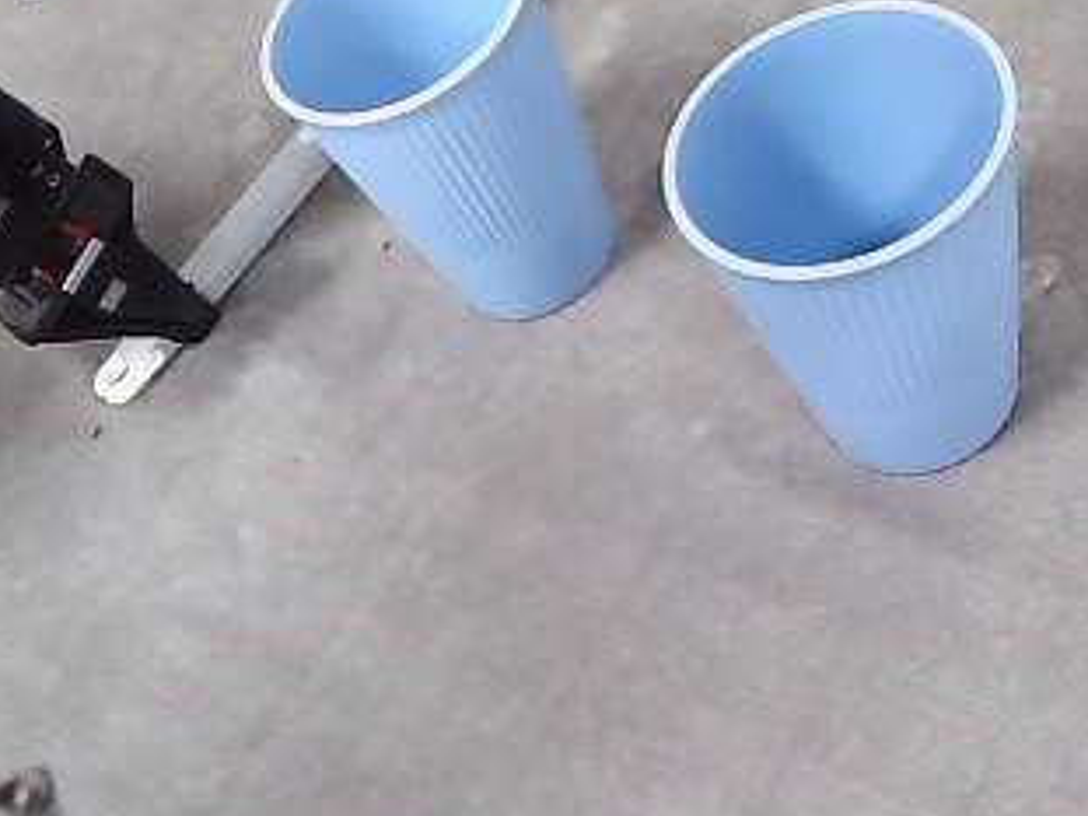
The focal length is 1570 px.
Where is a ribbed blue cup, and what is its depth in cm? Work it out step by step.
Position in the image: (411, 54)
Endpoints: (335, 164), (569, 79)
Span in the image = sqrt((569 - 335)**2 + (164 - 79)**2) = 249 px
Actual span ~ 7.1 cm
Depth = focal length * actual span / span in the image = 1570 * 7.1 / 249 = 44.8 cm
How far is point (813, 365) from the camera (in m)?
0.385
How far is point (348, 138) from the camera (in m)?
0.427
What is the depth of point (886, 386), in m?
0.387
